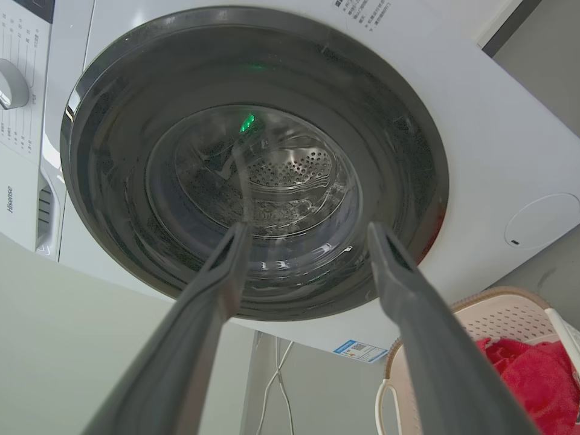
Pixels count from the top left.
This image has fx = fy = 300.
What is the range offset of point [276, 400] behind point [132, 157]? No need to be exact. Answer: 81 cm
Could you tell me how far apart point [434, 168] and the basket at [499, 314] really are? No need to be exact. Answer: 26 cm
the depth at the basket at [499, 314]? No need to be exact. Answer: 42 cm
Tell me whether point [76, 217] is closer to the camera than point [434, 168]. Return a boolean. Answer: false
Give the 3D distance separating point [255, 162] and point [487, 148]. No need to be exact. Answer: 31 cm
Out of point [154, 312] and point [255, 162], which one is the farther away? Answer: point [154, 312]
